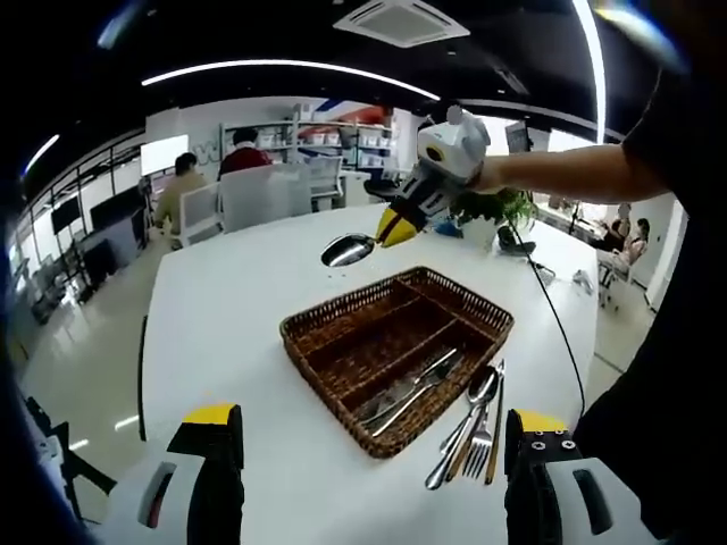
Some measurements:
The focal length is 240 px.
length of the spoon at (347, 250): 6.8 centimetres.
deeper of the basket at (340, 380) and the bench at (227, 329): The bench.
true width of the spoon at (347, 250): 3.6 centimetres.
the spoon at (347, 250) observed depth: 27.4 centimetres.
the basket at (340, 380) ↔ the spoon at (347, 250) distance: 18.4 centimetres.
